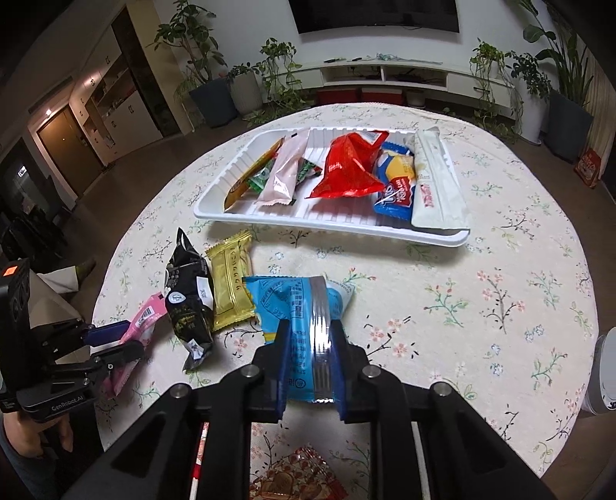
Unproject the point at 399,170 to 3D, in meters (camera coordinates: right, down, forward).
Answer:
(0.088, -0.094, 0.204)

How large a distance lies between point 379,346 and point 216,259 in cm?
15.5

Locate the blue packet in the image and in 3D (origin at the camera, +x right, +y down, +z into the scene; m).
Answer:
(298, 308), at (-0.005, 0.021, 0.121)

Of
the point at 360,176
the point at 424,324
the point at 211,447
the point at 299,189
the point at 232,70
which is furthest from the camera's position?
the point at 232,70

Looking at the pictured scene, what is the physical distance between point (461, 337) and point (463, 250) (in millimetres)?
81

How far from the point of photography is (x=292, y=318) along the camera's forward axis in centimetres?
11.9

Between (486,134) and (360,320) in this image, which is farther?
(486,134)

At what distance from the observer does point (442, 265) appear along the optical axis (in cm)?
17.5

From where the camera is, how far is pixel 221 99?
177.9 centimetres

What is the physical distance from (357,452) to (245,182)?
27.5 cm

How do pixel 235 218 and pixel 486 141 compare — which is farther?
pixel 486 141

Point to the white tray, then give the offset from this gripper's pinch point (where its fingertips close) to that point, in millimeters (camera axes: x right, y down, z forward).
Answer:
(347, 225), offset (28, -69, 50)

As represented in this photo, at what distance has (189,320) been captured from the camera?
0.158 metres

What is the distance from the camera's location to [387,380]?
66 mm

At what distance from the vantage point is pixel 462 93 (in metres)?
1.056

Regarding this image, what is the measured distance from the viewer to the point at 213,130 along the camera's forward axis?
2038 millimetres

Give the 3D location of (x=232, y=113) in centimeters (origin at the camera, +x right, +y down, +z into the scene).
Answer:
(-79.1, -160.2, 198.1)

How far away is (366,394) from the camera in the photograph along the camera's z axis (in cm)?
6.5

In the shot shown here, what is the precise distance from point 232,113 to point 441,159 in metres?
2.514
